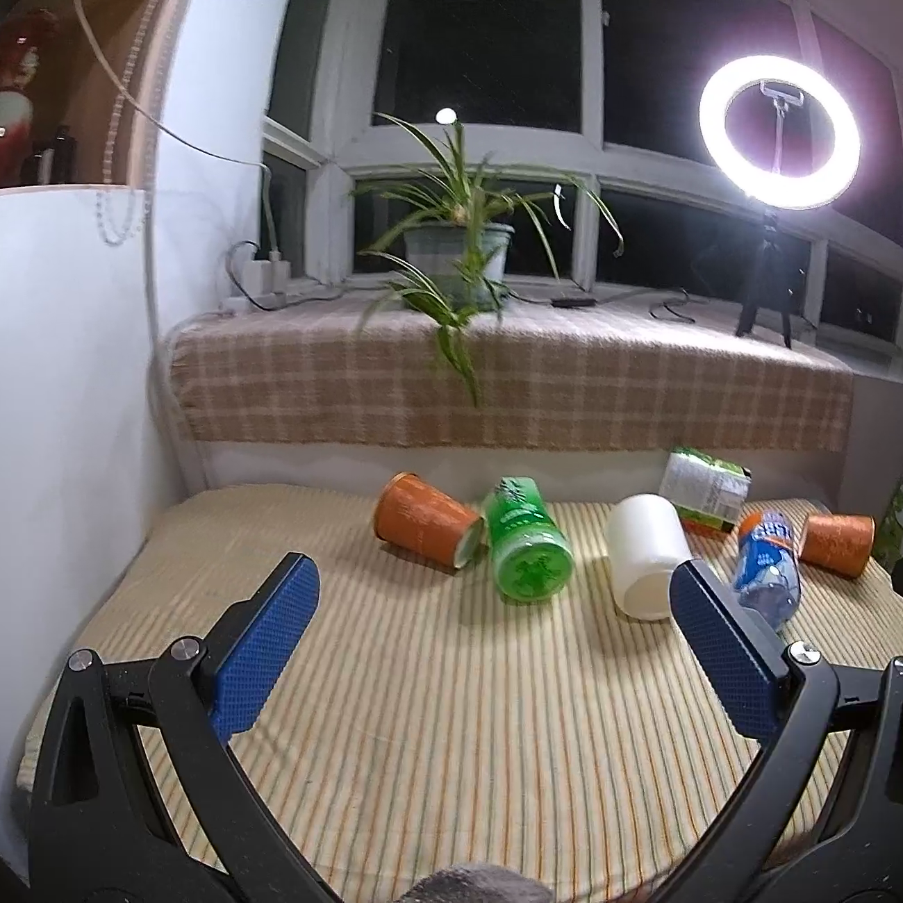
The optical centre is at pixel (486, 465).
Estimate the camera-relative 3D coordinates of the green bottle. Units: m. Axes: x right, y down, z forward. -> (0.034, 0.093, 0.327)
Determine the 3D coordinates of the potted plant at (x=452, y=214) in the camera frame, defined as x right, y down, z forward, and express them in m. -> (-0.043, -0.262, 0.450)
